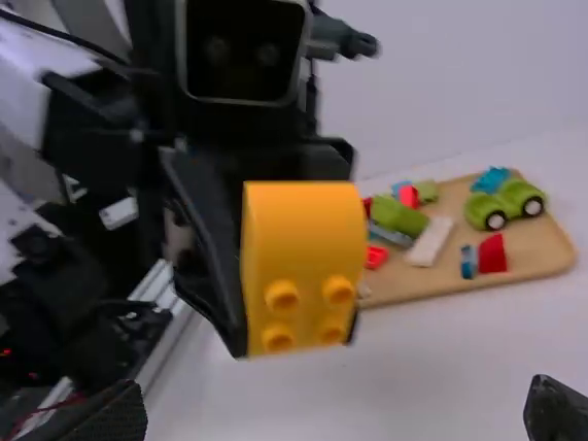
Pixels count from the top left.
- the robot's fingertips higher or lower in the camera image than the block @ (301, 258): lower
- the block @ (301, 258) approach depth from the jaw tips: 24 millimeters
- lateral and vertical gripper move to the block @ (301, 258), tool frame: left: 9 millimeters, then up: 25 millimeters
